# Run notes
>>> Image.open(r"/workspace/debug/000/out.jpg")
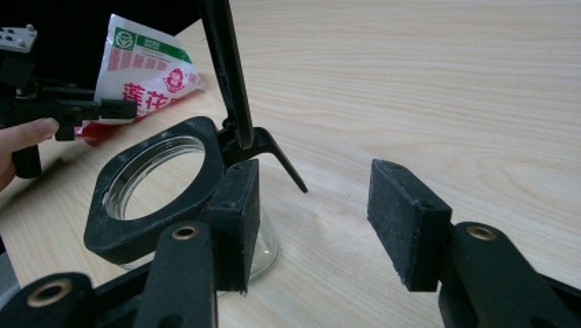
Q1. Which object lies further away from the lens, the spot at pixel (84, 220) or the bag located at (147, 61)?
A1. The bag located at (147, 61)

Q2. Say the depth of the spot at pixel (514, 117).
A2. About 20.9 centimetres

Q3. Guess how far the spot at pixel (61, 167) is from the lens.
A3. About 36.3 centimetres

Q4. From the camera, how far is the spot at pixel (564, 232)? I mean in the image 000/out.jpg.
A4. About 15.1 centimetres

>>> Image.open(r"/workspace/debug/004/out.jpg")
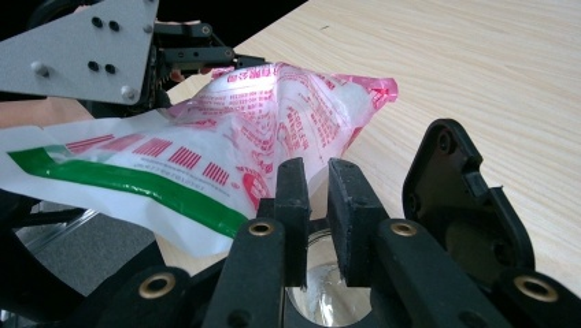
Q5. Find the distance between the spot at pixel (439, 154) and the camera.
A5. About 13.3 centimetres

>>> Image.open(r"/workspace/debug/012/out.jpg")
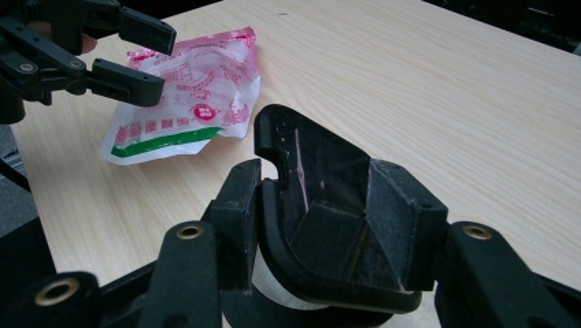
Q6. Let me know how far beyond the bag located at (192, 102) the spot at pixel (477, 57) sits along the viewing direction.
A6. About 11.5 centimetres

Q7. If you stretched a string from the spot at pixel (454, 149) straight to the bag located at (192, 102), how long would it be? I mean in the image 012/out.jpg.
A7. About 24.7 centimetres

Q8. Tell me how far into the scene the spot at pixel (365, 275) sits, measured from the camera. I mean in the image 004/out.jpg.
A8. About 8.0 centimetres

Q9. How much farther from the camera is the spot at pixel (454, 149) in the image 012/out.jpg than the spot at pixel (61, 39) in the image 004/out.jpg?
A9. 15.1 centimetres

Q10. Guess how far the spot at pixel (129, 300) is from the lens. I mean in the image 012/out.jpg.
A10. About 6.3 centimetres

